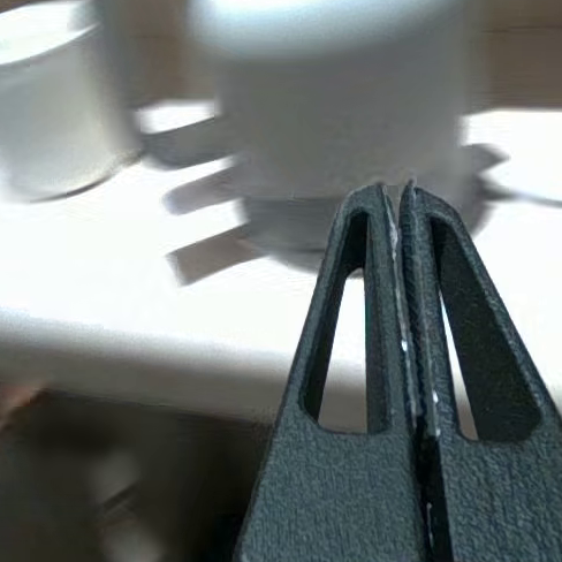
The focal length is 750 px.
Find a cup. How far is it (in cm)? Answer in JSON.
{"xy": [31, 100], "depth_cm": 44.6}
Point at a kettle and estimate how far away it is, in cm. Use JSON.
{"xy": [325, 13], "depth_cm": 30.1}
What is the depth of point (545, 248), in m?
0.370
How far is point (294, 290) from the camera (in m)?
0.379
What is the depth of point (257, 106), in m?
0.331
